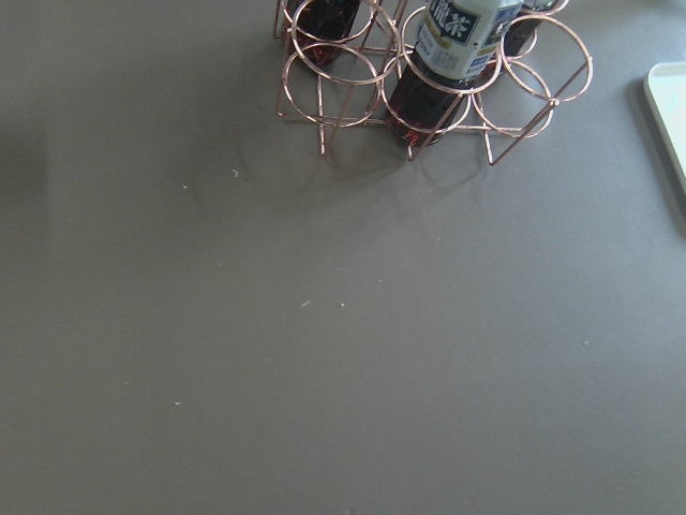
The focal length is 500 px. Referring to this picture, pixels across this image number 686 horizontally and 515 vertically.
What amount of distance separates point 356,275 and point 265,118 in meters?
0.17

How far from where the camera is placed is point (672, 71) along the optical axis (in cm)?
61.6

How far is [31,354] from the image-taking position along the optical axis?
37.5 centimetres

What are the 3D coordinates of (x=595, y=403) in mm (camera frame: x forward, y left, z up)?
(468, -237, -135)

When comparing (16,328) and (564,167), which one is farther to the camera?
(564,167)

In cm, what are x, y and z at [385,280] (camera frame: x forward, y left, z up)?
(45.7, -3.8, -1.8)

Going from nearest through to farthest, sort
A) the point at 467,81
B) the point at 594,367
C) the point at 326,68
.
the point at 467,81 → the point at 594,367 → the point at 326,68

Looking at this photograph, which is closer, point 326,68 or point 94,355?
point 94,355

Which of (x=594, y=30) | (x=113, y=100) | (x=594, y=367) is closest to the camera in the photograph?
(x=113, y=100)

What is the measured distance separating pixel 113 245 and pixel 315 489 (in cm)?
25.7

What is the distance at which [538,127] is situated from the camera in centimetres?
55.0

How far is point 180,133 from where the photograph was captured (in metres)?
0.45

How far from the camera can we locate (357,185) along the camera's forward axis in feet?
1.57

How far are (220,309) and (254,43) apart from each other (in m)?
0.27

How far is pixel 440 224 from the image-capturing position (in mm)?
487

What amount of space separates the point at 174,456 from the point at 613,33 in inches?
26.79

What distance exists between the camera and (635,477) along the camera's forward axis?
45.5 centimetres

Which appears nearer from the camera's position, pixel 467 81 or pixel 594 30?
pixel 467 81

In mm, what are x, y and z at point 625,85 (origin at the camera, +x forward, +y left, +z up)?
(599, -340, 211)

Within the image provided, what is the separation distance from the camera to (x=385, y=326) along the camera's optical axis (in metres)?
0.44

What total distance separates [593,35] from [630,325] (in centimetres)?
36.0

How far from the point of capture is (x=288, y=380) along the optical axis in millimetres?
412

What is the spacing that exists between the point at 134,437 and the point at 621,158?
566 mm
